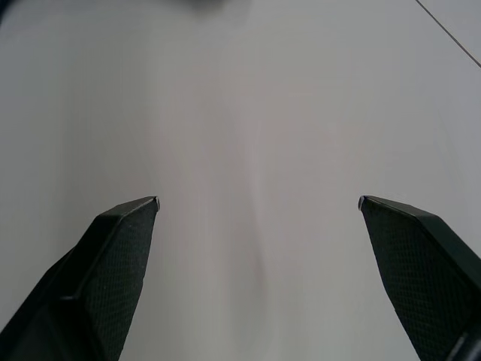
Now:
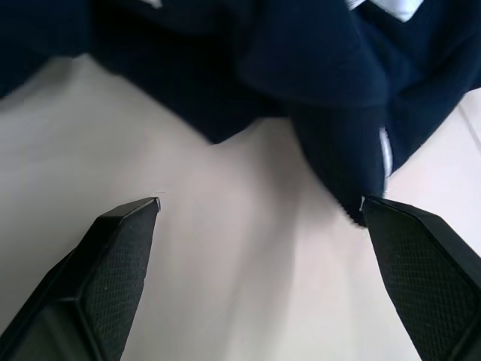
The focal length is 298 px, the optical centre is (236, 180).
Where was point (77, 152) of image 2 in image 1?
[53, 27]
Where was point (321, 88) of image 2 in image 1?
out of view
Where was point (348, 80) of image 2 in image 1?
out of view
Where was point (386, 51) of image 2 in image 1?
out of view
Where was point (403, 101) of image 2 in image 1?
out of view
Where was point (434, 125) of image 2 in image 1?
out of view
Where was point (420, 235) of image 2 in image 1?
on the gripper
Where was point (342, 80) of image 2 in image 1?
out of view
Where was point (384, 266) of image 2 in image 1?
on the gripper
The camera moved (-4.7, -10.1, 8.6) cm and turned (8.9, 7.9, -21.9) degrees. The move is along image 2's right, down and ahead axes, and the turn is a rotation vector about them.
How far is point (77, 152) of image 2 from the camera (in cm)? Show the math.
In image 1: (53, 27)
Lens distortion: small
With the camera's turn undone = (53, 27) rotated by (-8.9, -7.9, 21.9) degrees = (75, 8)
Shift in y = 8 - 152 = -144 px
Pixels from centre = 8 - 180 = -172 px
Depth = (focal length × move down - pixels from centre × move ahead) / shift = (298 × (-10.1) - (-172) × 8.6) / (-144) = (-3009.8 - (-1479.2)) / (-144) = -1530.6 / (-144) = 10.6 cm
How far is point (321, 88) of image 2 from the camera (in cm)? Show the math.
In image 1: out of view, so can't triangulate
Estimated depth ≈ 8.6 cm
